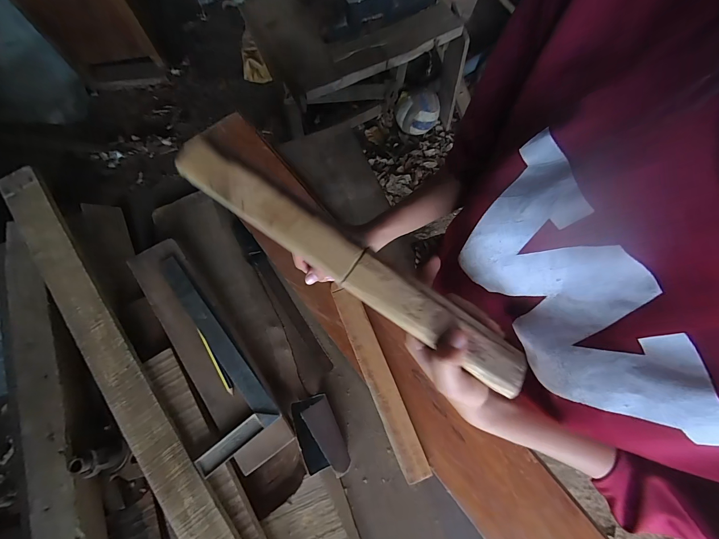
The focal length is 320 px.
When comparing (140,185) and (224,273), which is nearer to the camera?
(224,273)

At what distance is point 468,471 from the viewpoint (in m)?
0.47

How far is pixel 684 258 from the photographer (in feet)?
0.53

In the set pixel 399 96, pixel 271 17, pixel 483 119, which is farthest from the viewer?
pixel 399 96

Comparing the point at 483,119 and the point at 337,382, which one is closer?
the point at 483,119

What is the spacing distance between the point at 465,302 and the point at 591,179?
128mm

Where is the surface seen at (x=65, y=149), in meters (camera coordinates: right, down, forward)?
(-1.430, -0.584, 1.562)

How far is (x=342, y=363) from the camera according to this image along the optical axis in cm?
52.2

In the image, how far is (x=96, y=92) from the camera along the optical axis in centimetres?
162.0

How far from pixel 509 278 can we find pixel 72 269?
1.956 ft

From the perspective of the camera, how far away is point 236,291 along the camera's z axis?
20.53 inches

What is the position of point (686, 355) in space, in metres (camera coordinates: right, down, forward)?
(0.175, 0.046, 0.172)

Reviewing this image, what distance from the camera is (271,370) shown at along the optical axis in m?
0.50

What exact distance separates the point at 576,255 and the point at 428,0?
1202 millimetres

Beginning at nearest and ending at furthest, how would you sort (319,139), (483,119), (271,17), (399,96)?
(483,119), (319,139), (271,17), (399,96)

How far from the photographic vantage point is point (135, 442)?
1.412 feet

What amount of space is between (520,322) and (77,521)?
1.912 feet

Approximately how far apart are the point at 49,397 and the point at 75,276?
6.83 inches

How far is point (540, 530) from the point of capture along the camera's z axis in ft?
1.48

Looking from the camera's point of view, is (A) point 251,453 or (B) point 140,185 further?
(B) point 140,185

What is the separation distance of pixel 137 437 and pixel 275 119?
1497mm

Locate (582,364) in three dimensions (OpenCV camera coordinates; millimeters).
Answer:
(151, 64, 217)

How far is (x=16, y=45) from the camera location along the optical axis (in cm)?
138.6
